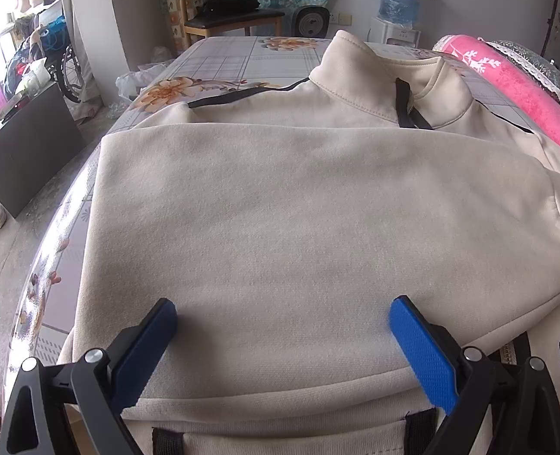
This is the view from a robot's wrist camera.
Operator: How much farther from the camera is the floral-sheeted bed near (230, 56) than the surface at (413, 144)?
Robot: 17.2 cm
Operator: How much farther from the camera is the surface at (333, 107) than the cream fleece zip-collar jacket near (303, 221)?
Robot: 6.6 cm
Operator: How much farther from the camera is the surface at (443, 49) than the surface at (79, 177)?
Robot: 33.2 cm
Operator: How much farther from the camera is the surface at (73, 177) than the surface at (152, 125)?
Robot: 72.3 cm
